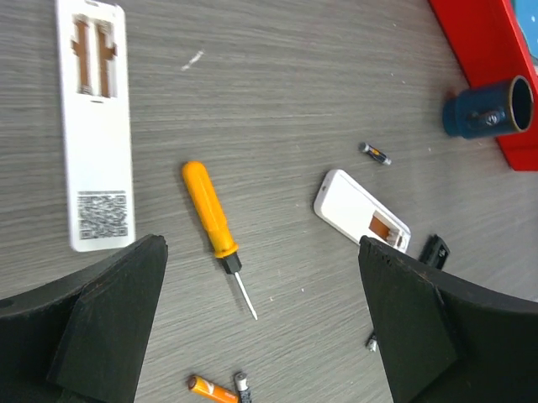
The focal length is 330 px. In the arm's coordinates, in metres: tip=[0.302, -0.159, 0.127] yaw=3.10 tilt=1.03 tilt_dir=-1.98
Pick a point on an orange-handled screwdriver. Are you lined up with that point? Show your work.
Orange-handled screwdriver: pixel (210, 221)
Where the gripper would land if lowered vertically: (185, 234)
Error right in the image ≈ 0.014 m
Error up in the image ≈ 0.010 m
Image right, in the arm's axes = (cos(yaw), sin(yaw)) = (cos(3.10), sin(3.10)) = (-0.999, 0.042)
Image up, in the arm's axes = (-sin(yaw), cos(yaw)) = (-0.042, -0.999)
Move = error right × image right + error up × image up = 0.014 × (-0.999, 0.042) + 0.010 × (-0.042, -0.999) = (-0.014, -0.009) m
Target = tip + move = (0.302, -0.159) + (-0.014, -0.009) = (0.288, -0.168) m
Distance to move = √((-0.014)² + (-0.009)²) = 0.017 m
Lined up (within 0.02 m)? 0.017 < 0.02, so yes
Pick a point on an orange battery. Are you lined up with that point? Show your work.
Orange battery: pixel (210, 389)
Where the gripper would land if lowered vertically: (185, 234)
Error right in the image ≈ 0.020 m
Error up in the image ≈ -0.116 m
Image right, in the arm's axes = (cos(yaw), sin(yaw)) = (cos(3.10), sin(3.10)) = (-0.999, 0.042)
Image up, in the arm's axes = (-sin(yaw), cos(yaw)) = (-0.042, -0.999)
Move = error right × image right + error up × image up = 0.020 × (-0.999, 0.042) + (-0.116) × (-0.042, -0.999) = (-0.015, 0.117) m
Target = tip + move = (0.302, -0.159) + (-0.015, 0.117) = (0.287, -0.042) m
Distance to move = √((-0.015)² + 0.117²) = 0.118 m
Lined up (within 0.02 m)? 0.118 ≥ 0.02, so no
